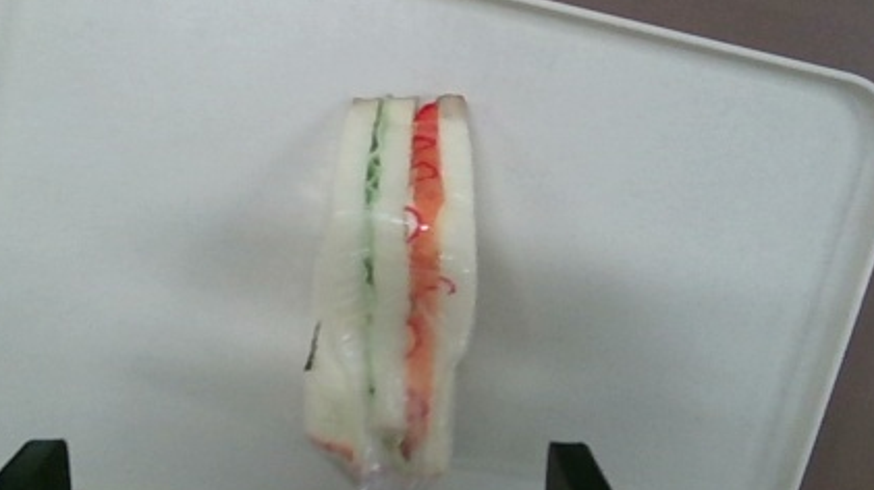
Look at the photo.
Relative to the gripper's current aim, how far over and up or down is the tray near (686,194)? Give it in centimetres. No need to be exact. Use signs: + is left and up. (-14, +2)
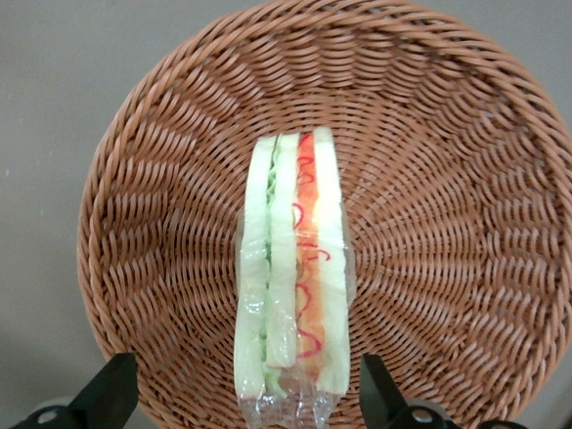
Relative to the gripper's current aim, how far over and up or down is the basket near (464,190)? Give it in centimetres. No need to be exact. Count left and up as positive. (-13, +7)
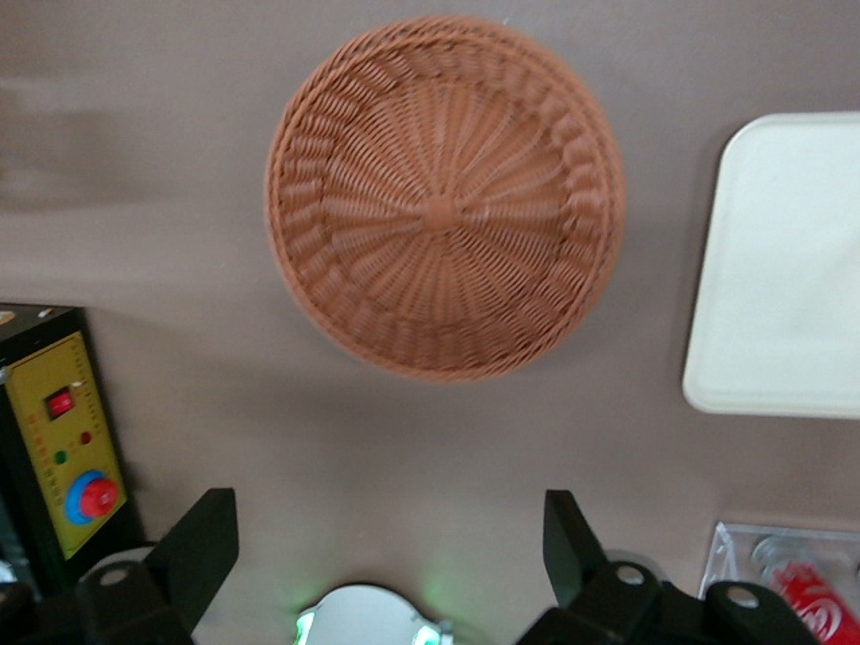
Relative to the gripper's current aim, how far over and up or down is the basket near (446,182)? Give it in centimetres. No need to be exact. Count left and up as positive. (-3, +13)
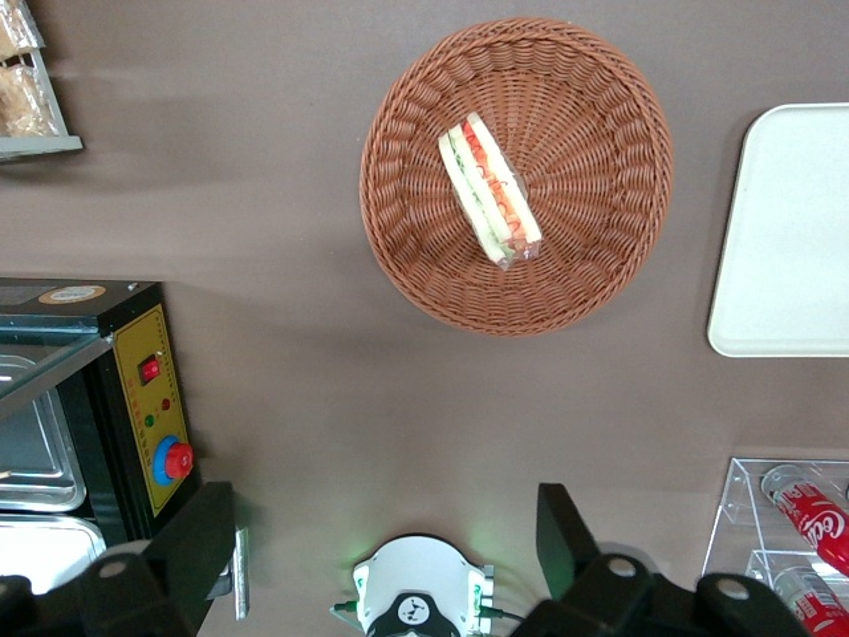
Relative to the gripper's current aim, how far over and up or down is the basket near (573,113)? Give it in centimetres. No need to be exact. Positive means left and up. (-16, +20)
